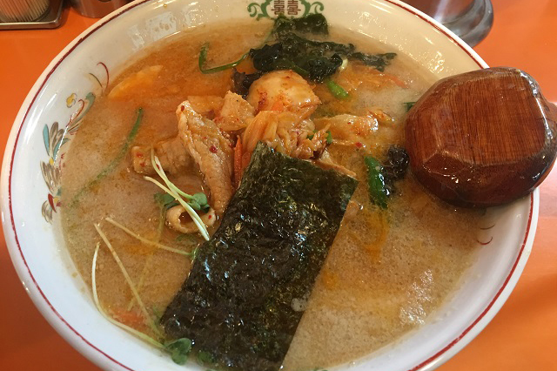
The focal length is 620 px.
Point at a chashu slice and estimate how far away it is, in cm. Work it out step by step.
Location: (208, 153)
Edges: (185, 100), (227, 205)
Apparent span = √((227 − 185)² + (205 − 100)²) = 113 px
True span ≈ 4.7 cm
Depth = focal length × true span / apparent span = 620 × 4.7 / 113 = 25.8 cm
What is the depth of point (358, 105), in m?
0.294
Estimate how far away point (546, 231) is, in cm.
28.9
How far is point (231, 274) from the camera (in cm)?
23.2
